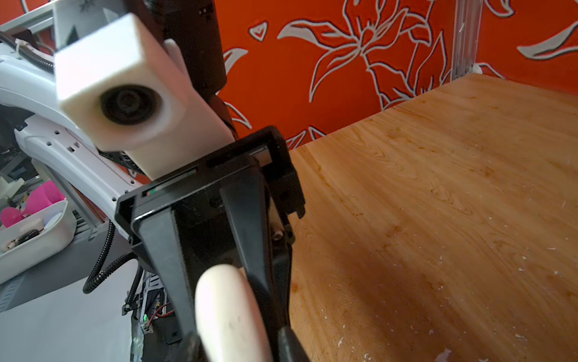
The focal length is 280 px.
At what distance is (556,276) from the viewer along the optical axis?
0.361 meters

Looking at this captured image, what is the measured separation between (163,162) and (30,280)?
694 mm

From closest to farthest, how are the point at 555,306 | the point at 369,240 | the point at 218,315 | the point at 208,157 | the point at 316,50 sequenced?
1. the point at 218,315
2. the point at 208,157
3. the point at 555,306
4. the point at 369,240
5. the point at 316,50

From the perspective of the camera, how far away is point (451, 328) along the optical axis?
0.335 m

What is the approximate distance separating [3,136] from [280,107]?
0.545 meters

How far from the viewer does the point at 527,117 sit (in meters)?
0.589

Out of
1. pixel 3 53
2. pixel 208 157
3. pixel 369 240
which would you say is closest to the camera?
pixel 208 157

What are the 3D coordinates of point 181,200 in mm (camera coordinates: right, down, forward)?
(-53, 9, 129)

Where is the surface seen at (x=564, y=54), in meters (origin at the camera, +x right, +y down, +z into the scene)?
(0.506, -0.222, 0.629)

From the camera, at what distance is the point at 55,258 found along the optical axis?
1.901ft

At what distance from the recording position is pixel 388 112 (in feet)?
2.397

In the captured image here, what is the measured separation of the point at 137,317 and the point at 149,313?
0.069 feet

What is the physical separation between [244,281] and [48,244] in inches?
28.83

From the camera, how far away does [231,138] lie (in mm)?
150

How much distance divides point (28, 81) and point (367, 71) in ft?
2.281

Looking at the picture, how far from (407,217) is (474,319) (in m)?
0.156

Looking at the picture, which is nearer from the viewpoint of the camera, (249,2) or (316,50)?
(249,2)

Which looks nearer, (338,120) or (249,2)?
(249,2)

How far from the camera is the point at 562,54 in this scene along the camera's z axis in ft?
2.075

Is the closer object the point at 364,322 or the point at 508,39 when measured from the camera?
the point at 364,322

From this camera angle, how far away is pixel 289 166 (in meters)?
0.156

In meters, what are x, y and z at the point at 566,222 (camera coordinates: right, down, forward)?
(0.334, 0.048, 0.411)

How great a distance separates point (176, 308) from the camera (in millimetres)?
108
